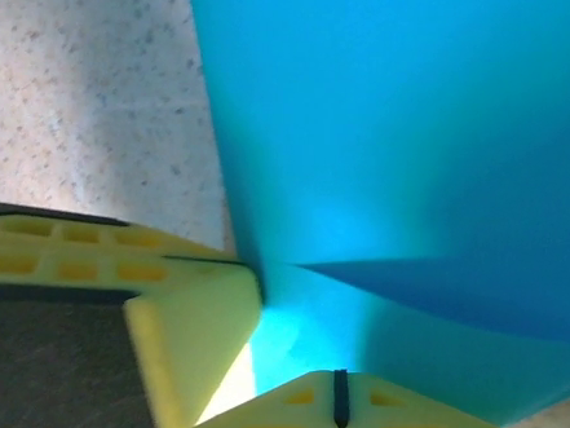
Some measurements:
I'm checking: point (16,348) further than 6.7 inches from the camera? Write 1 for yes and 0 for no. 0
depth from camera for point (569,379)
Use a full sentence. Point (569,379) appears at a camera distance of 3.0 inches.
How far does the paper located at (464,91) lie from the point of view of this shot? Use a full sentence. The paper located at (464,91) has a depth from the camera of 3.0 inches.
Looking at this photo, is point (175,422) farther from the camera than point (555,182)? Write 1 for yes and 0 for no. 1
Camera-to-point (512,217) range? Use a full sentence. The photo places point (512,217) at a depth of 3.0 inches.
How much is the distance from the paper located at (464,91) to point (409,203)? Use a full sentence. As the crow flies, the paper located at (464,91) to point (409,203) is 0.9 inches.
